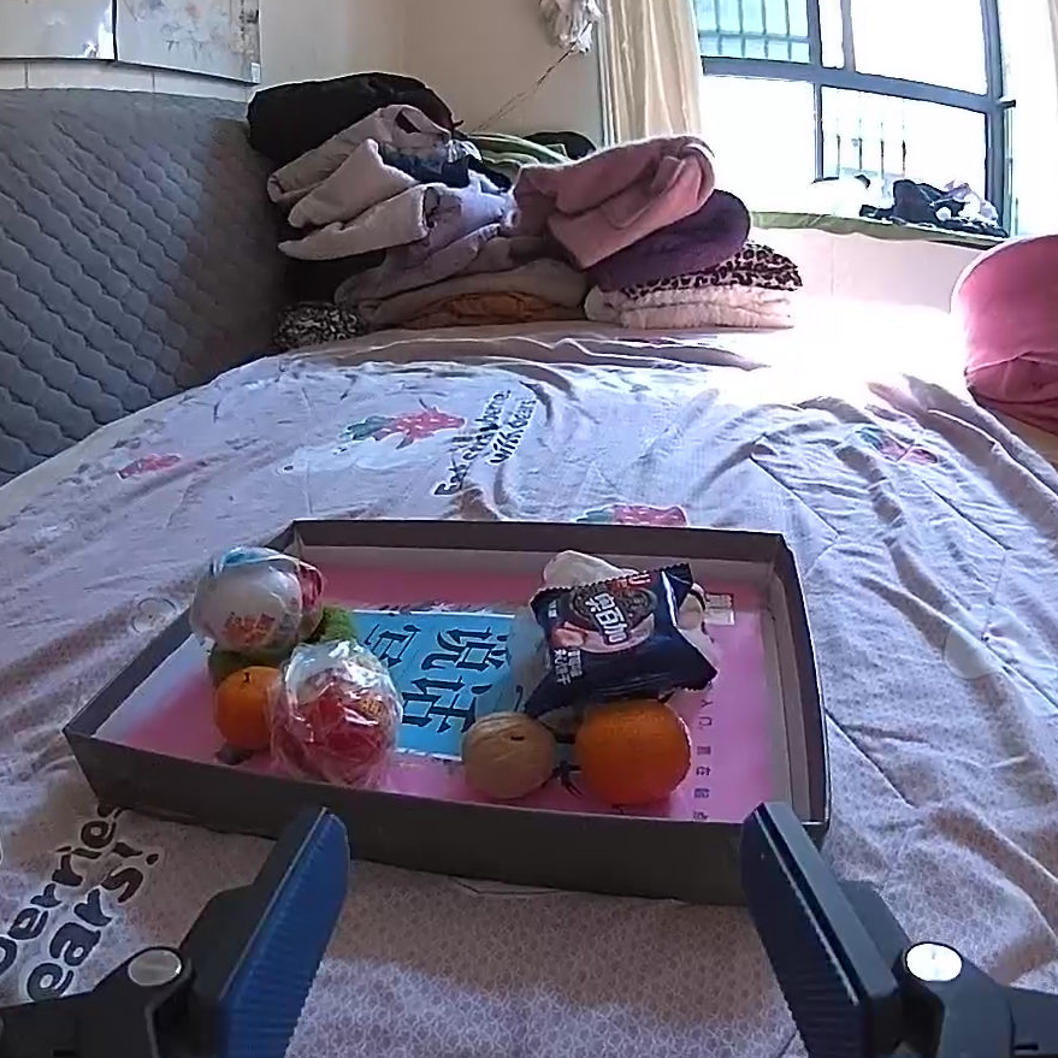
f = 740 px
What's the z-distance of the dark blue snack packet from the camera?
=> 27.0 cm or so.
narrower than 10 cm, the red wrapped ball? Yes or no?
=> Yes.
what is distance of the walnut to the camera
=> Around 25.8 cm.
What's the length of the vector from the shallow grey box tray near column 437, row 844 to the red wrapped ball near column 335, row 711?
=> Estimated: 5.8 cm.
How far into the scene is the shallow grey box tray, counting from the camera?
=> About 23.7 cm.
